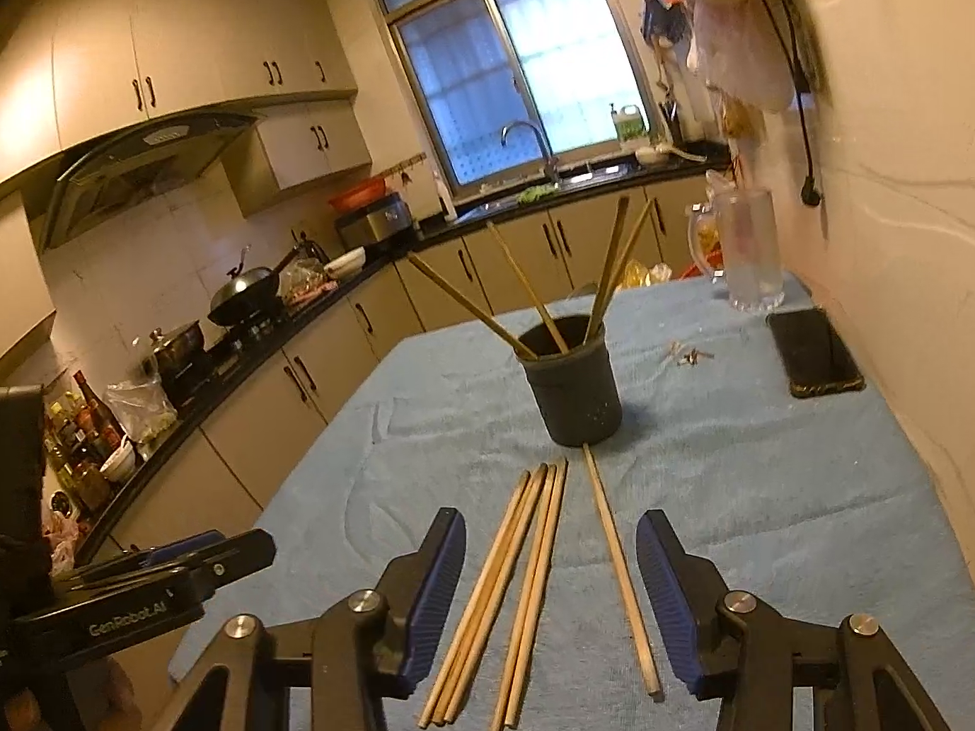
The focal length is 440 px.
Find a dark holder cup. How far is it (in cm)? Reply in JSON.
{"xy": [574, 385], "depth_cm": 36.0}
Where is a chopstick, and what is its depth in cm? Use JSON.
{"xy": [644, 657], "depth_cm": 21.0}
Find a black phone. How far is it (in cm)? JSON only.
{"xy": [817, 359], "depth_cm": 37.2}
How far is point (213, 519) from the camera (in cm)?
83.8
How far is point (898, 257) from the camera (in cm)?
38.0
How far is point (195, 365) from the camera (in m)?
1.013
